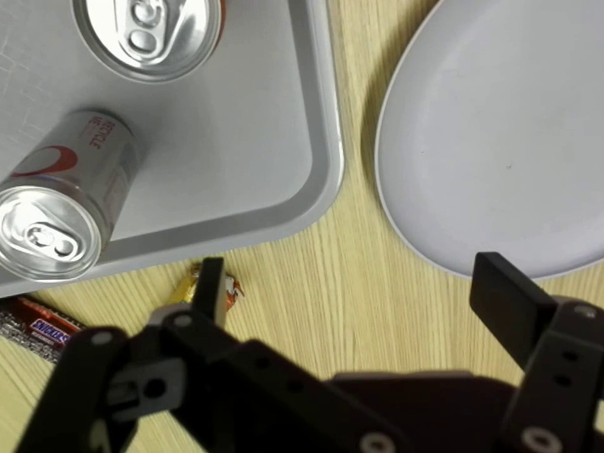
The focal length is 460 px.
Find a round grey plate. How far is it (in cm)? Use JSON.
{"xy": [523, 126], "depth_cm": 31.6}
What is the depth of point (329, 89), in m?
0.277
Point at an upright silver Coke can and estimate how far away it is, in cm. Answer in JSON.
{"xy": [63, 170], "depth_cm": 21.7}
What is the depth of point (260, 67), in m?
0.284
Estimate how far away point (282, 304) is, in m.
0.394
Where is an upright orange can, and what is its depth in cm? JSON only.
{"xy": [148, 38], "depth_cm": 17.7}
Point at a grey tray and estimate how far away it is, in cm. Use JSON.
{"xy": [233, 156], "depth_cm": 31.4}
